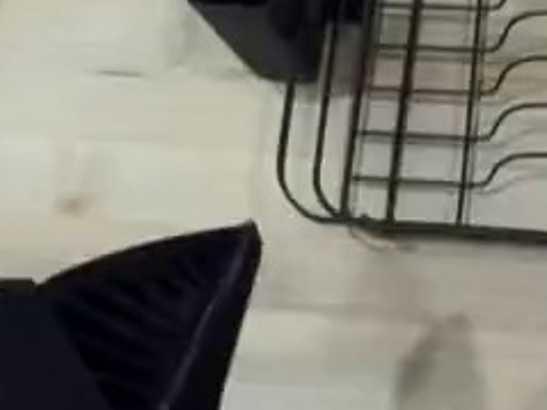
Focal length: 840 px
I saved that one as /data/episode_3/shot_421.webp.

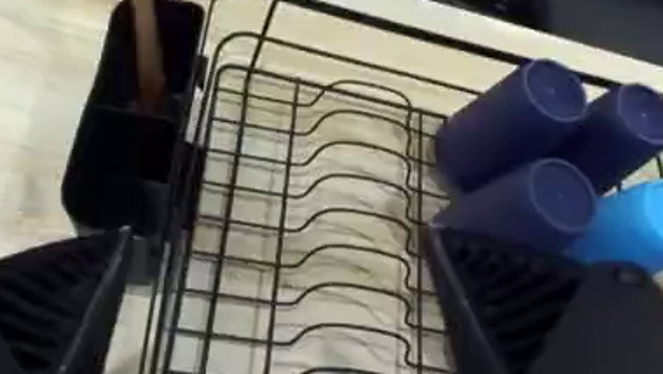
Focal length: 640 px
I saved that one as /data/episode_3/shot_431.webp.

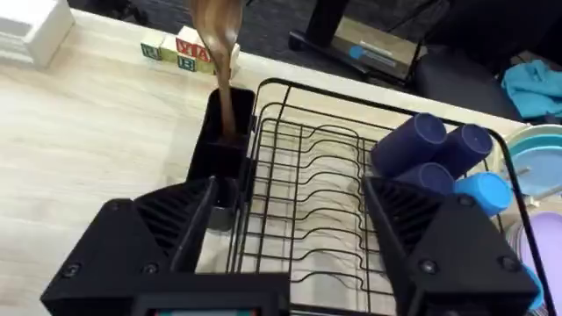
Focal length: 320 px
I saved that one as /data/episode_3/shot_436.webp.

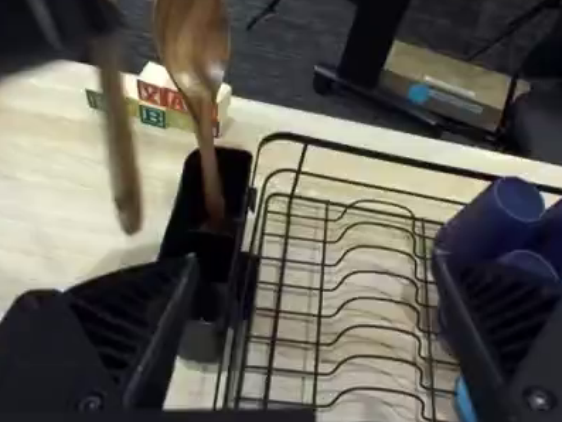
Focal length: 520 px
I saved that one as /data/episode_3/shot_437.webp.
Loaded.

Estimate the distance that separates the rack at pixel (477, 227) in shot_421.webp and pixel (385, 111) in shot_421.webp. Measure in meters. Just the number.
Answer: 0.09
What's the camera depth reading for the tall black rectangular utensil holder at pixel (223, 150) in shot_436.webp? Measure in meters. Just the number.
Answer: 0.38
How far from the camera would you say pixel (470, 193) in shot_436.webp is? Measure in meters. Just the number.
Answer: 0.43
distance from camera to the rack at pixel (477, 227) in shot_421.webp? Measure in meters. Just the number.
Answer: 0.44
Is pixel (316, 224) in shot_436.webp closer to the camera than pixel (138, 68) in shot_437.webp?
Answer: yes
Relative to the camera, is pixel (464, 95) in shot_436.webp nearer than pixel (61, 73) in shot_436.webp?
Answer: no
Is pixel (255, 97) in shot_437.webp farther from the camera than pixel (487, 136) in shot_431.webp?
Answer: yes
